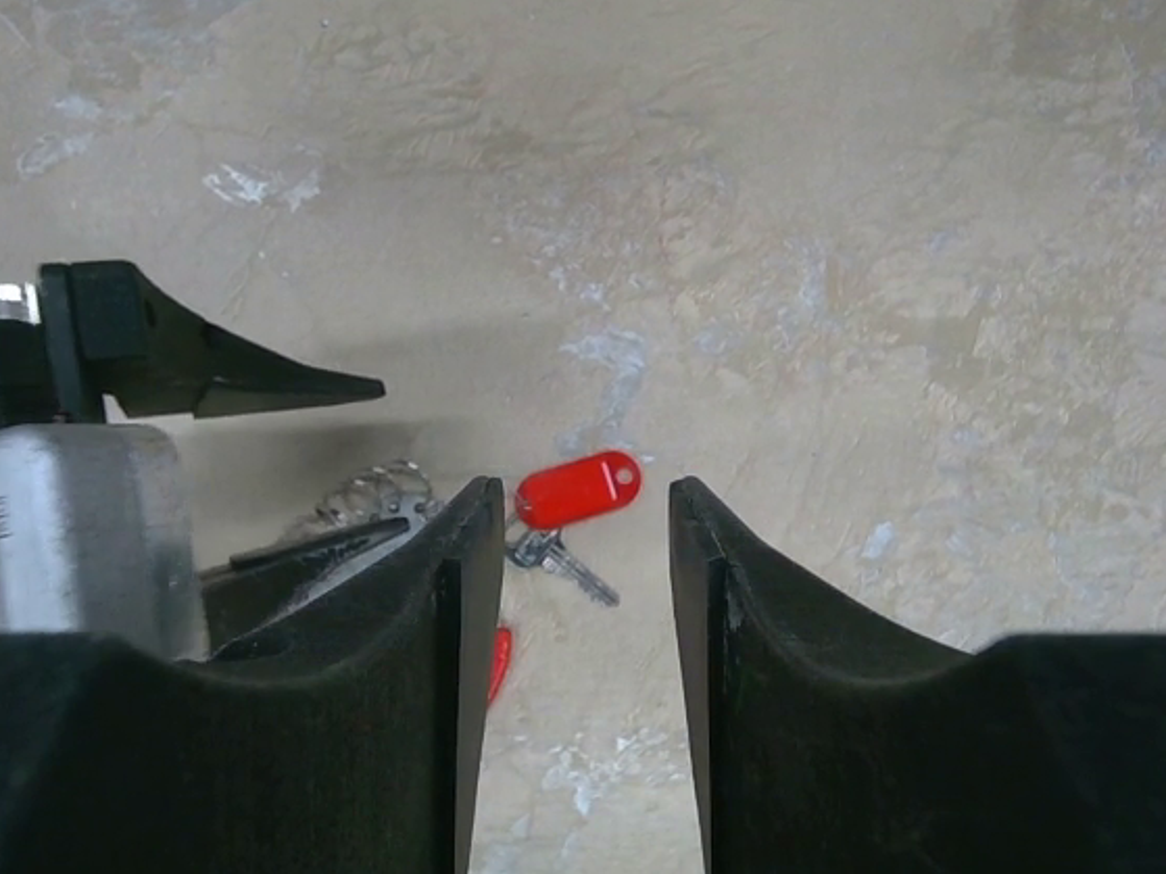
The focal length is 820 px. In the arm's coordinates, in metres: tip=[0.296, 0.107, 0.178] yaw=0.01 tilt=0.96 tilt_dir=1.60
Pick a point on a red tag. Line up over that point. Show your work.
Red tag: at (578, 489)
Going straight down, the gripper lands at: (600, 481)
Error right in the image ≈ -0.008 m
Error up in the image ≈ -0.003 m
Image right, in the arm's axes = (cos(yaw), sin(yaw)) = (cos(0.01), sin(0.01)) = (1.000, 0.010)
Image up, in the arm's axes = (-sin(yaw), cos(yaw)) = (-0.010, 1.000)
Move = error right · image right + error up · image up = -0.008 · (1.000, 0.010) + (-0.003) · (-0.010, 1.000) = (-0.008, -0.003) m
New position = tip + move = (0.296, 0.107) + (-0.008, -0.003) = (0.288, 0.104) m
Distance to move = √((-0.008)² + (-0.003)²) = 0.009 m
Lined up before moving (within 0.02 m)? 0.009 < 0.02, so yes
